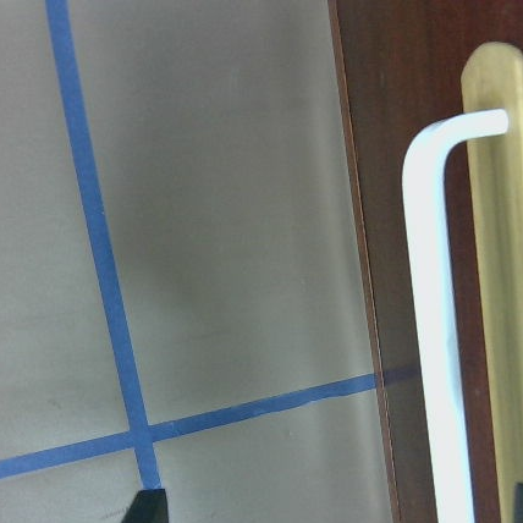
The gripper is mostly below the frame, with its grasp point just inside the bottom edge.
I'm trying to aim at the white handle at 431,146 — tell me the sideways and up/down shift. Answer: right 28 mm, up 100 mm
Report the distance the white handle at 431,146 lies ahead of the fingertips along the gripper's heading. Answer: 17 mm
